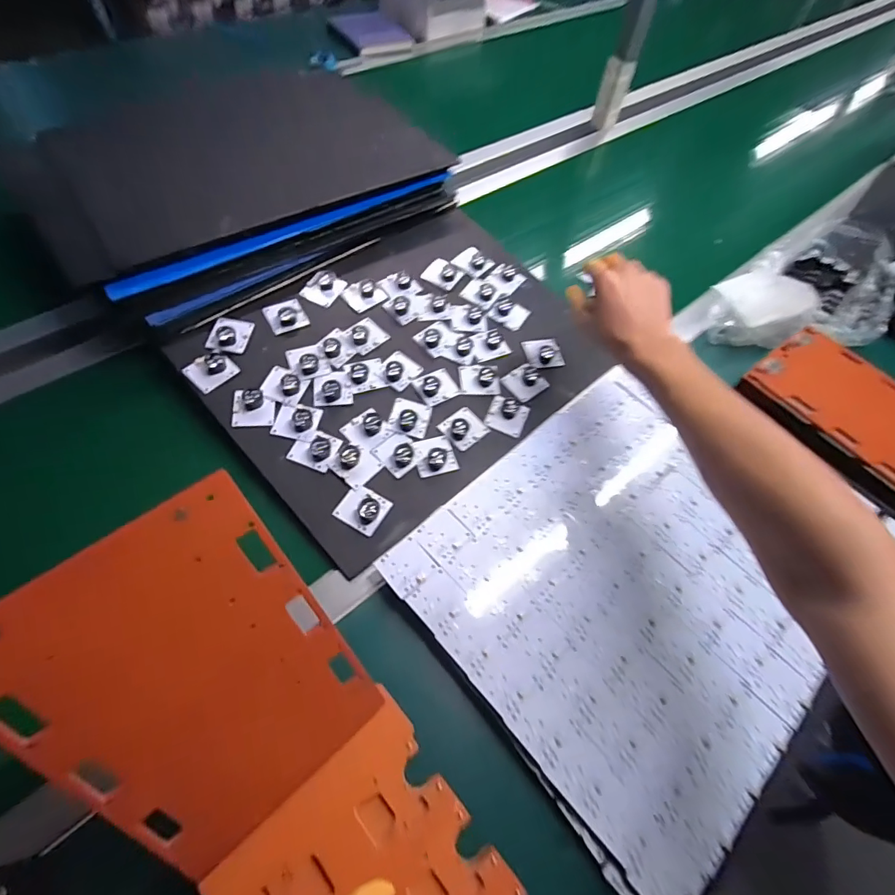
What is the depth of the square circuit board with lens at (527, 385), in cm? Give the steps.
Endpoints: (506, 390), (536, 368)
True span ≈ 4.9 cm
Apparent span = √((536 − 506)² + (390 − 368)²) = 37 px
Focal length ≈ 470 px
Depth = focal length × true span / apparent span = 470 × 4.9 / 37 = 62.2 cm
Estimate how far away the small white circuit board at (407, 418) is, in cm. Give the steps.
Endpoints: (390, 412), (428, 425)
True span ≈ 4.8 cm
Apparent span = √((428 − 390)² + (425 − 412)²) = 40 px
Depth = focal length × true span / apparent span = 470 × 4.8 / 40 = 56.4 cm
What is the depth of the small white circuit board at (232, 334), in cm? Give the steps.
Endpoints: (209, 333), (250, 339)
True span ≈ 5.1 cm
Apparent span = √((250 − 209)² + (339 − 333)²) = 41 px
Depth = focal length × true span / apparent span = 470 × 5.1 / 41 = 58.5 cm
